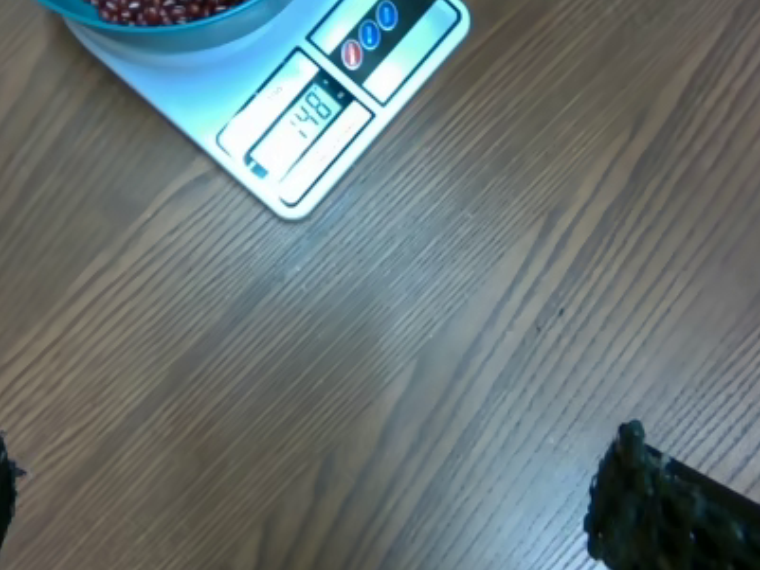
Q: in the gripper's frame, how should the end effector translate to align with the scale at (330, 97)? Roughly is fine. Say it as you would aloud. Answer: right nine millimetres, up one millimetre
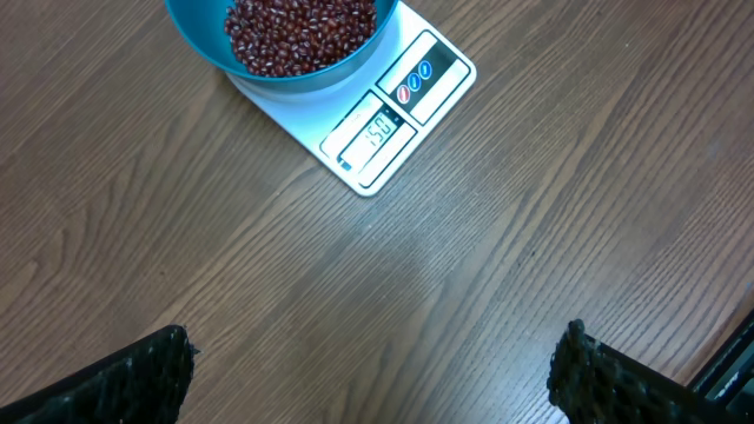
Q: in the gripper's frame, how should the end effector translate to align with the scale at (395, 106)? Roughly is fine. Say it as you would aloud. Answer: right fourteen millimetres, up ten millimetres
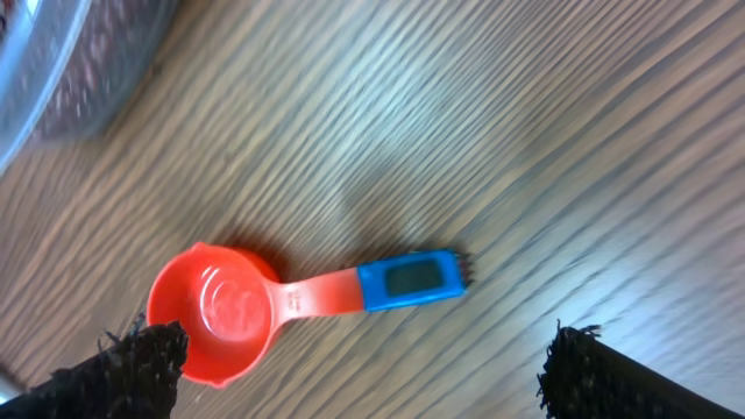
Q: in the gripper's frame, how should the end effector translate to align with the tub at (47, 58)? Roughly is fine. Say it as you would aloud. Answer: left one hundred nine millimetres, up sixty-four millimetres
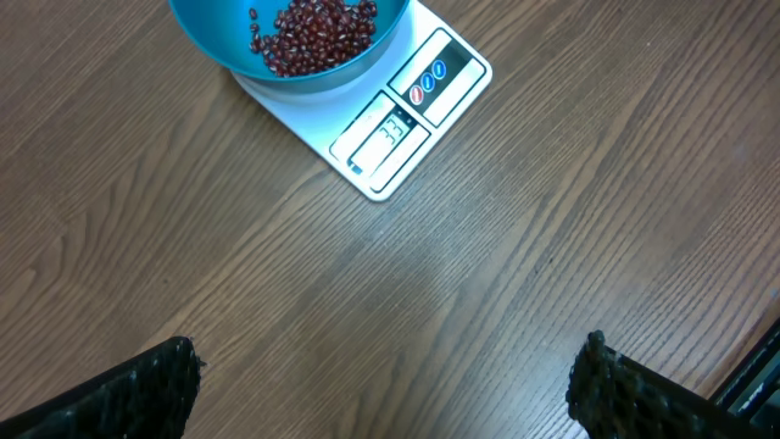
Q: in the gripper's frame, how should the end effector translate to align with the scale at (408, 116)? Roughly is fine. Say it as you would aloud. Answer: right fourteen millimetres, up five millimetres
